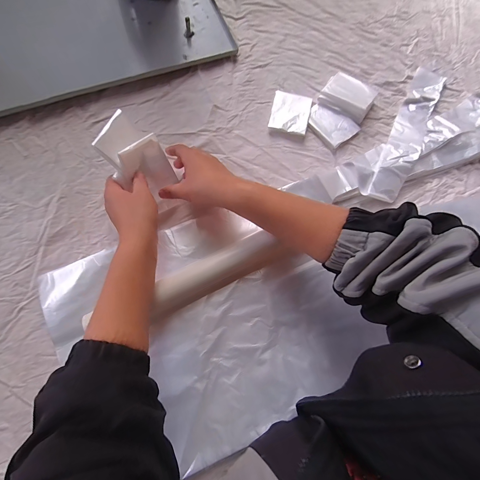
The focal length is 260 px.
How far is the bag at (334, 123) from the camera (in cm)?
45.3
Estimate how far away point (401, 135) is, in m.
0.44
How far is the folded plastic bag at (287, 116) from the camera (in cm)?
45.2
